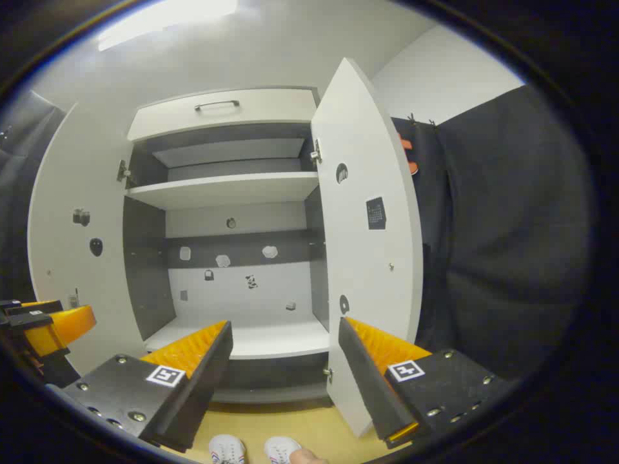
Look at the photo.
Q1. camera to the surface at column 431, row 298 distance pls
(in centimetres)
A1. 89.5

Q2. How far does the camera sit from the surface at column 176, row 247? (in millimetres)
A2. 611

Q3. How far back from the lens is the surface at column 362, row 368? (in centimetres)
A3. 9.1

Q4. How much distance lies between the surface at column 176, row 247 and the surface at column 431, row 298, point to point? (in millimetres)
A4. 1176

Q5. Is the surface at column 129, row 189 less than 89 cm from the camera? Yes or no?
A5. yes

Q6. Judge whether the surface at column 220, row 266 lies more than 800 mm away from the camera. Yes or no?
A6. no

